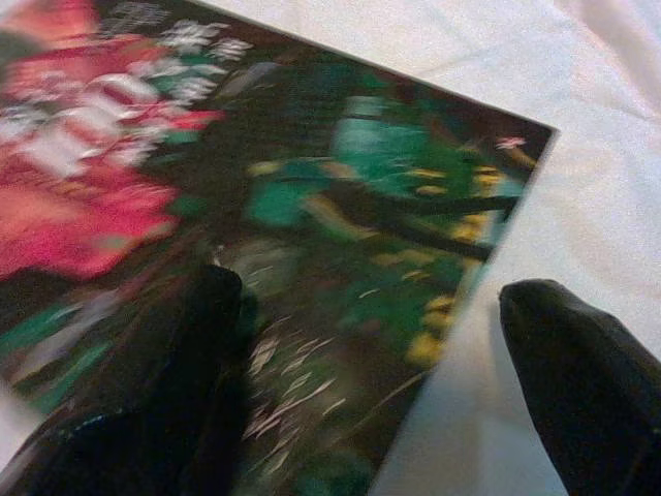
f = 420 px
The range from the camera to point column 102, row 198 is 12.5 centimetres.
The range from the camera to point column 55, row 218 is 12.2 centimetres.
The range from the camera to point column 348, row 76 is 14.4 centimetres.
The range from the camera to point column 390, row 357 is 10.3 centimetres.
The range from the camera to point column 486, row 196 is 12.4 centimetres.
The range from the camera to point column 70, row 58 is 15.5 centimetres.
